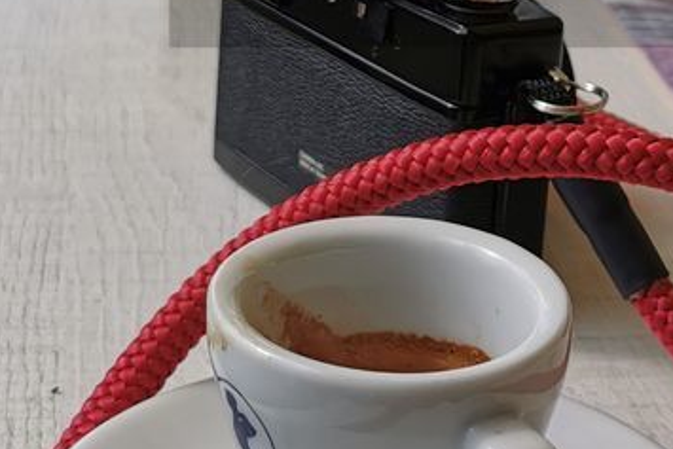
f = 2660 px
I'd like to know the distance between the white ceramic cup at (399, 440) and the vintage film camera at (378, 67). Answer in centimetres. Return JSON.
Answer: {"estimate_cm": 17.1}
